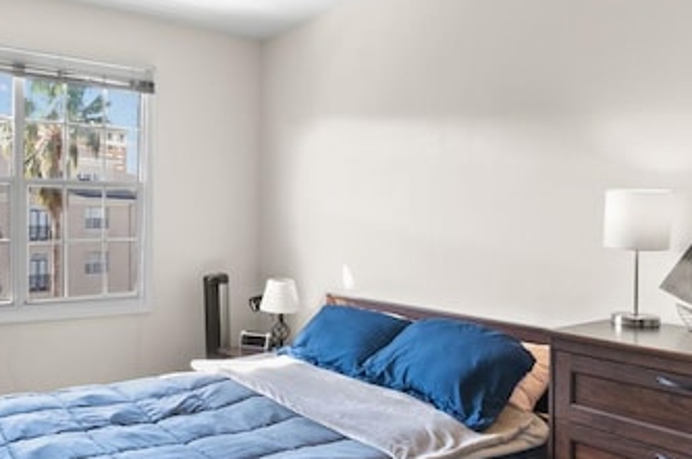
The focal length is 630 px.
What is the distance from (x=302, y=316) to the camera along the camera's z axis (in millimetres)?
4374

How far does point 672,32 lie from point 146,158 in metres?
3.03

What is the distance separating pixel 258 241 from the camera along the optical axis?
4713mm

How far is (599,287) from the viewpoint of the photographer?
9.38 feet

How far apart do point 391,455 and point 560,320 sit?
117cm

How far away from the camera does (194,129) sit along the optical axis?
4.33 m

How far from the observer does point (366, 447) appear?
89.3 inches

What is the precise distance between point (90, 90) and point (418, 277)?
2390mm

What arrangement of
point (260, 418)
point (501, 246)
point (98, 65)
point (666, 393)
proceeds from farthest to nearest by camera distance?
point (98, 65), point (501, 246), point (260, 418), point (666, 393)

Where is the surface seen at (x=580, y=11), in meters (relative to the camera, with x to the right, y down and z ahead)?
(1.01, -0.96, 2.91)

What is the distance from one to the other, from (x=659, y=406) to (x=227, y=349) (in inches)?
110

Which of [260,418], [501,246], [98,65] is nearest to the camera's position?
[260,418]

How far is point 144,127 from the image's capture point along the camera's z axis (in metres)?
4.12

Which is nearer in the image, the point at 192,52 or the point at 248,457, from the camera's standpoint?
the point at 248,457

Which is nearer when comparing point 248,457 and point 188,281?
point 248,457

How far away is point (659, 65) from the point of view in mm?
2684

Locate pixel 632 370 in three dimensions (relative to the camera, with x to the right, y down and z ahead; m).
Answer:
(0.88, 0.44, 2.12)

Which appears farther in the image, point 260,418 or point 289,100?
point 289,100

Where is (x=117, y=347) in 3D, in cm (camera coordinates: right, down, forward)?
(-153, 79, 399)

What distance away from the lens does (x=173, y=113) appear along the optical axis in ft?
13.8

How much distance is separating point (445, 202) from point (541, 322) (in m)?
0.80

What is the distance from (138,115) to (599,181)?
9.35 feet

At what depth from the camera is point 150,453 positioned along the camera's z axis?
7.00 feet
